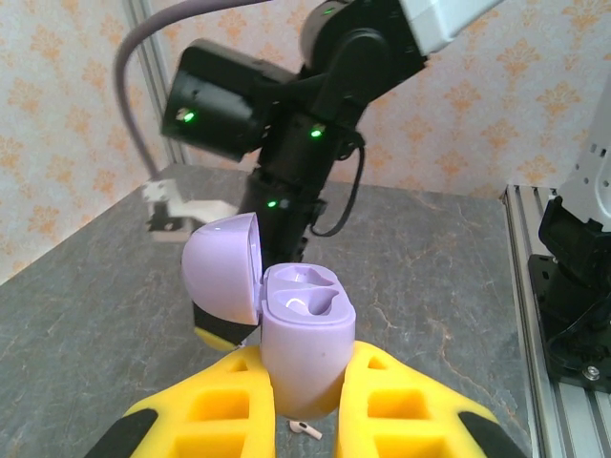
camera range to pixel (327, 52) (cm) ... 22.3
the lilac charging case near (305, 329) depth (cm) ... 7.2
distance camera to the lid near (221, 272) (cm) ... 7.5
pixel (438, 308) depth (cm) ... 46.3
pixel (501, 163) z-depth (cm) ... 67.5
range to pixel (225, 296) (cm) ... 7.6
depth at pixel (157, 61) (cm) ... 78.1
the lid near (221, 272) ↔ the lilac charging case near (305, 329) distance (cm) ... 2.0
